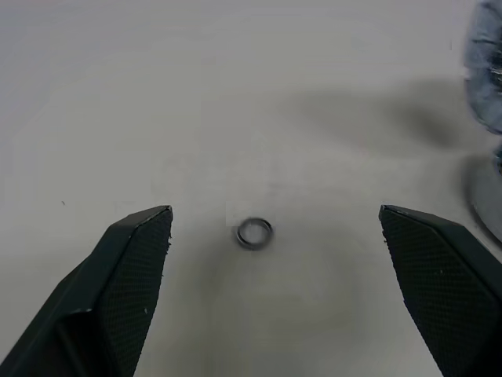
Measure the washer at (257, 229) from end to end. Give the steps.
True span ≈ 2.1 cm
Edge pixels: (241, 246), (267, 220)
Apparent span = √((267 − 241)² + (246 − 220)²) = 37 px
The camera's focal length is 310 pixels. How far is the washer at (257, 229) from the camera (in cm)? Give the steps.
Depth = focal length × true span / apparent span = 310 × 2.1 / 37 = 17.6 cm
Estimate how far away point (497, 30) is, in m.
0.167
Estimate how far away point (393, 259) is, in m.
0.096
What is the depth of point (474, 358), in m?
0.062
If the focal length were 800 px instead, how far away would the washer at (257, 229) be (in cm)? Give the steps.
Depth = focal length × true span / apparent span = 800 × 2.1 / 37 = 45.4 cm
